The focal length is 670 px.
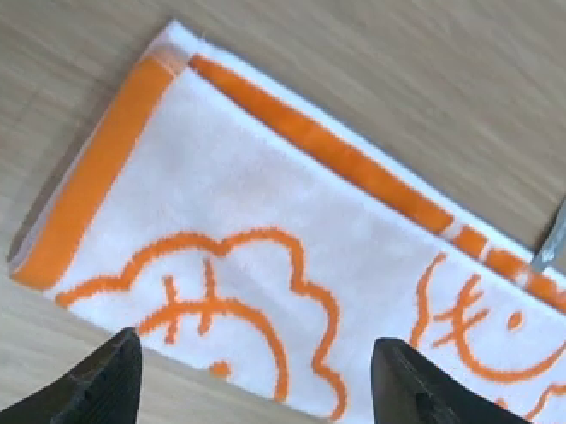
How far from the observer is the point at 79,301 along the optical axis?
28.8 cm

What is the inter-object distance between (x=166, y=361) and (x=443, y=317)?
0.150 metres

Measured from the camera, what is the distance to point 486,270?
363 millimetres

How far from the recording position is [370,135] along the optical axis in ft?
1.051

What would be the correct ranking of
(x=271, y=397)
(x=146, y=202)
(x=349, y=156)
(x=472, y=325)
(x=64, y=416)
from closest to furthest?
(x=64, y=416) → (x=146, y=202) → (x=349, y=156) → (x=271, y=397) → (x=472, y=325)

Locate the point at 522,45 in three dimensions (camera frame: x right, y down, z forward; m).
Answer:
(0.118, -0.082, 0.338)

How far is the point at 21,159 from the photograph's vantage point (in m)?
0.265

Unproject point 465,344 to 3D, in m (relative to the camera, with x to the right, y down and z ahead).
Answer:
(0.102, 0.074, 0.372)

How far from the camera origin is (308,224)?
1.040ft

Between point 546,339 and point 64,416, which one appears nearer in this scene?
point 64,416

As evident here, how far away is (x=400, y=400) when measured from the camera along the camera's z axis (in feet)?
0.384

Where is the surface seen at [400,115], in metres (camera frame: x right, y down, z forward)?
(0.056, -0.045, 0.323)

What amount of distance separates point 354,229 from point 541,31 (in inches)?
5.37

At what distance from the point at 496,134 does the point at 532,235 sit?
2.61 inches

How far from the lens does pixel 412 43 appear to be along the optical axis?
315 mm

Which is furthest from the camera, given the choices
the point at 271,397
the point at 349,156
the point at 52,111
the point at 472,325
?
the point at 472,325

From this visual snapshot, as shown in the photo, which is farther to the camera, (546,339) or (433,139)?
(546,339)

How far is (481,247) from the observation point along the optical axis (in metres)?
0.359

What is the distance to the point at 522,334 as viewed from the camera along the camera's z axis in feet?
1.260

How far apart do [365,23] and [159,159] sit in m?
0.110

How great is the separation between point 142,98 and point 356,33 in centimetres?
10.0

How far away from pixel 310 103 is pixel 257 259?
7.5 centimetres
